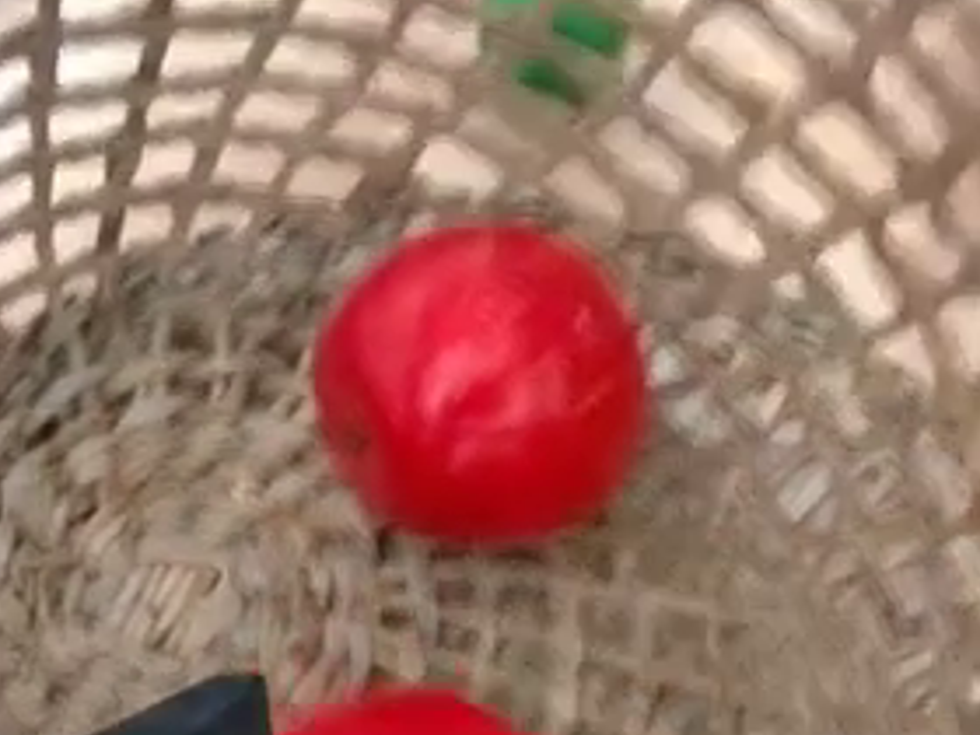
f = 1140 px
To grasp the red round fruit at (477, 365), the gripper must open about 76 mm.
